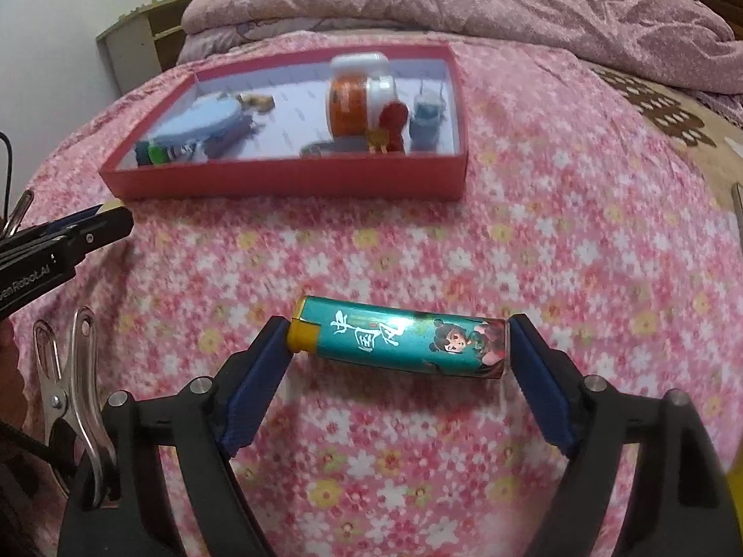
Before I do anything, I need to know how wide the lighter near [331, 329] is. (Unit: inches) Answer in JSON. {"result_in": 0.8}
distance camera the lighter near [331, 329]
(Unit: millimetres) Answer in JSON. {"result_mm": 108}
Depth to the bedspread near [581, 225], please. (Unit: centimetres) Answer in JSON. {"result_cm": 15.4}
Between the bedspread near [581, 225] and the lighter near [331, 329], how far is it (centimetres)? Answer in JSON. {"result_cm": 13.6}
